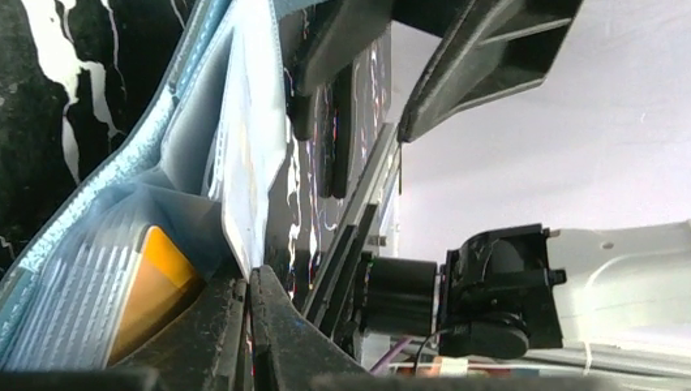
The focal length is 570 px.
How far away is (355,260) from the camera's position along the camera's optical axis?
440 mm

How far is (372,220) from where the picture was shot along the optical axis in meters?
0.513

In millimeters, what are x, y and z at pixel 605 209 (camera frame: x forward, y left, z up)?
(702, -295, -16)

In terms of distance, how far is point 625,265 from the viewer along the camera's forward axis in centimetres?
39.0

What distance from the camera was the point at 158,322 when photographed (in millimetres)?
105

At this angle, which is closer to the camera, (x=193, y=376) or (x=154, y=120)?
(x=193, y=376)

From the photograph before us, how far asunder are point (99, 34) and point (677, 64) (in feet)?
2.070

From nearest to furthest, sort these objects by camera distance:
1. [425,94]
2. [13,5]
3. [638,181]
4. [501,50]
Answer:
[13,5], [425,94], [501,50], [638,181]

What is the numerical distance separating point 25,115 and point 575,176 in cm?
67.2

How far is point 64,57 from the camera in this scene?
0.109 metres

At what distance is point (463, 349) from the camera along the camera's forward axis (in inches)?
16.25

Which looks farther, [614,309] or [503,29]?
[614,309]

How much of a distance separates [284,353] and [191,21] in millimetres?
77

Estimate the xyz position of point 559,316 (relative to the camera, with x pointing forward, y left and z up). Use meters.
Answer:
(0.396, -0.139, -0.080)

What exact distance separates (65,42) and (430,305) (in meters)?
0.358

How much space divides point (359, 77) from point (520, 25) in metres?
0.249

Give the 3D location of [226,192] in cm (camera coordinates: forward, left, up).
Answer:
(11.4, 2.5, 0.1)

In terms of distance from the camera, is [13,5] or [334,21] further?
[334,21]

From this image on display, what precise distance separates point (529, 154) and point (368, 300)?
0.340 meters

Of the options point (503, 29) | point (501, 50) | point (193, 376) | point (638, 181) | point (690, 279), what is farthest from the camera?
point (638, 181)

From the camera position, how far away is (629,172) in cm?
67.6

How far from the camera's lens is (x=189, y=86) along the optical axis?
0.118m

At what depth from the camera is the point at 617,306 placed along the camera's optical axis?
1.283ft
